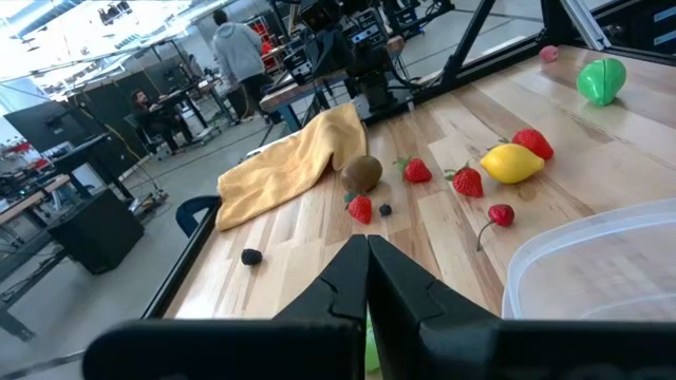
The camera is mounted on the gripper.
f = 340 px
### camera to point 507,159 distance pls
Close to 36.4 centimetres.

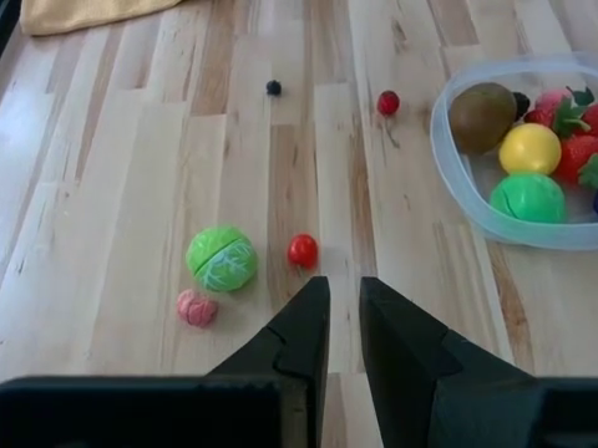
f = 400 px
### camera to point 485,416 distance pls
Close to 4.6 centimetres.

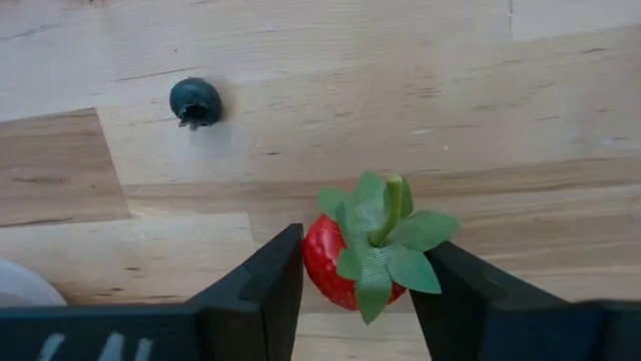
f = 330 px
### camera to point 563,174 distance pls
Close to 9.6 centimetres.

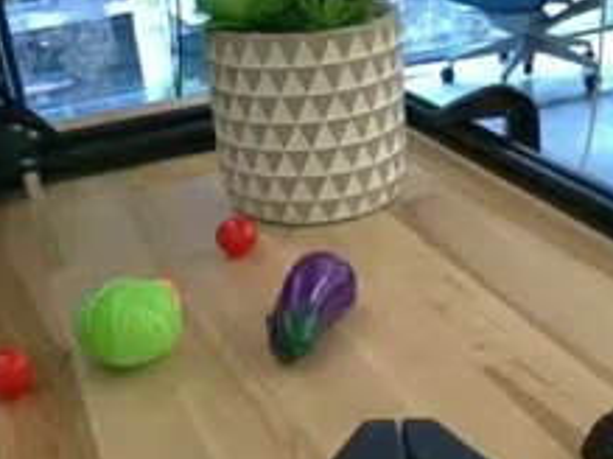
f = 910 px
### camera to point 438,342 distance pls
Close to 45.7 centimetres.

